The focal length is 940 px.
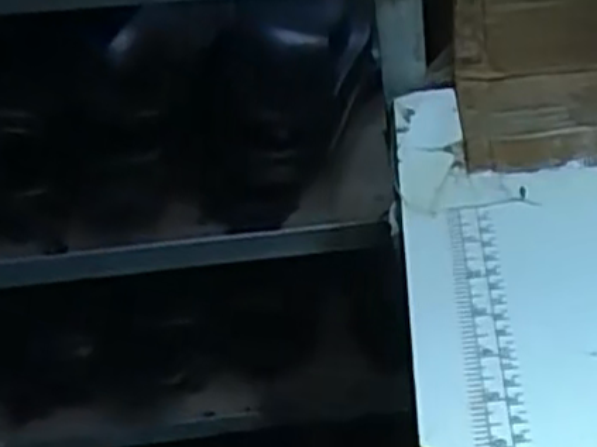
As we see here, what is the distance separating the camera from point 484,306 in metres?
0.479

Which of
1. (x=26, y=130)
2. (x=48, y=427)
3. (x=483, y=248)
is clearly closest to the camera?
(x=483, y=248)

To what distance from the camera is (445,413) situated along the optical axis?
0.439 m

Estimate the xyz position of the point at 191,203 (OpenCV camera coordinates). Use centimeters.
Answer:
(-7.2, -1.4, 70.1)

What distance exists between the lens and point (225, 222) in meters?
0.705

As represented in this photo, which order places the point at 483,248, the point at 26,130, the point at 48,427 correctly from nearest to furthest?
the point at 483,248 → the point at 26,130 → the point at 48,427

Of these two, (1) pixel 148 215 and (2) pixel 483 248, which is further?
(1) pixel 148 215

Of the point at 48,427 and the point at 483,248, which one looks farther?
the point at 48,427

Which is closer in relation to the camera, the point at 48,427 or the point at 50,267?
the point at 50,267

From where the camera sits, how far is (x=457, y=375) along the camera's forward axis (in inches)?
17.81

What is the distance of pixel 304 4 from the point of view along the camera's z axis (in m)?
0.749

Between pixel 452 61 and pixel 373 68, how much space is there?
0.201 meters

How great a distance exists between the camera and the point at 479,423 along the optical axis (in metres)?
0.434

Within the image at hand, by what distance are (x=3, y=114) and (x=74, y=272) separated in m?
0.129

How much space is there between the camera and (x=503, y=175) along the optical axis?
53.7cm

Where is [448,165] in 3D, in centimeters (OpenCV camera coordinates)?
(8.8, -3.4, 55.3)

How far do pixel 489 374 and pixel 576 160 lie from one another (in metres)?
0.161

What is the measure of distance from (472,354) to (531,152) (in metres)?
0.148

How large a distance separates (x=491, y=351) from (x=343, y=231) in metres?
0.251

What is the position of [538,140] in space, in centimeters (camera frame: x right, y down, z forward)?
(14.4, -5.0, 55.4)

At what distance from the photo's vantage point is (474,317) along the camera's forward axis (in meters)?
0.475

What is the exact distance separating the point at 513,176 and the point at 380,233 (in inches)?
6.77

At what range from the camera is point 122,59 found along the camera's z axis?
2.470 ft
